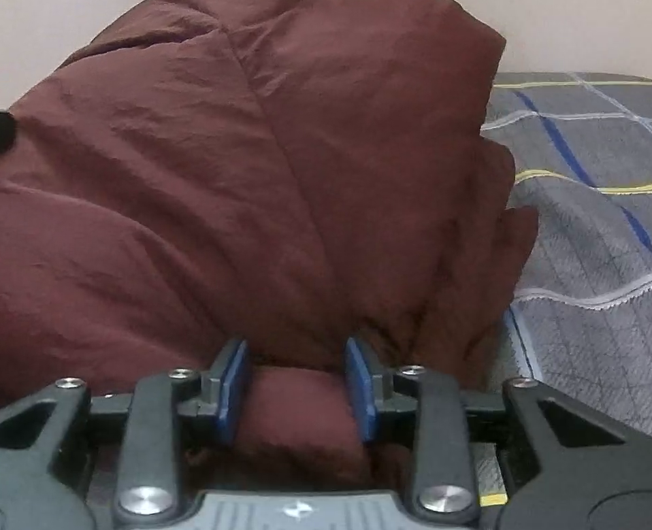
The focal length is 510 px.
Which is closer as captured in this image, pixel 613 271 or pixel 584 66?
pixel 613 271

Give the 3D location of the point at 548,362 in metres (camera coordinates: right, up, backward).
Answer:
(0.101, -0.045, -0.212)

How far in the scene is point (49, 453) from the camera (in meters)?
0.063

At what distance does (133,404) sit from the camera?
8.1 centimetres

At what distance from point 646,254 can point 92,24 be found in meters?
0.662

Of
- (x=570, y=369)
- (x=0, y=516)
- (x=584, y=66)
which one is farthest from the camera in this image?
(x=584, y=66)

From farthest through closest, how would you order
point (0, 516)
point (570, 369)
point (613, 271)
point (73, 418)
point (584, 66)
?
point (584, 66) > point (613, 271) > point (570, 369) > point (73, 418) > point (0, 516)

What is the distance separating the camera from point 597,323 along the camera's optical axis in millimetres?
228

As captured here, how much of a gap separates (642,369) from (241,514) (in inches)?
8.54

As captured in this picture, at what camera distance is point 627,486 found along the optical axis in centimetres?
5.6

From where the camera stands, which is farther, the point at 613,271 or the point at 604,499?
the point at 613,271

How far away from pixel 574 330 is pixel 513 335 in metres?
0.033

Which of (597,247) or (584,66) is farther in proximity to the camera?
(584,66)

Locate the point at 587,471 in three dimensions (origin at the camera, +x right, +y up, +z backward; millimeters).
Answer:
(37, -30, -61)

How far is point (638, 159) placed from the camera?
35.0 centimetres

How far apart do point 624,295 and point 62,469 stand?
0.867 feet

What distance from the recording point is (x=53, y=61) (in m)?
0.592

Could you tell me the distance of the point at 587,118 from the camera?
41.4cm

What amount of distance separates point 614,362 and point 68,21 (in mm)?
698

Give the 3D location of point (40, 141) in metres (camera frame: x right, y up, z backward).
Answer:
(-0.115, 0.049, -0.177)

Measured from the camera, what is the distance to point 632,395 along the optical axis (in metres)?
0.193

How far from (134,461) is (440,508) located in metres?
0.043

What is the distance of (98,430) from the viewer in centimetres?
8.2
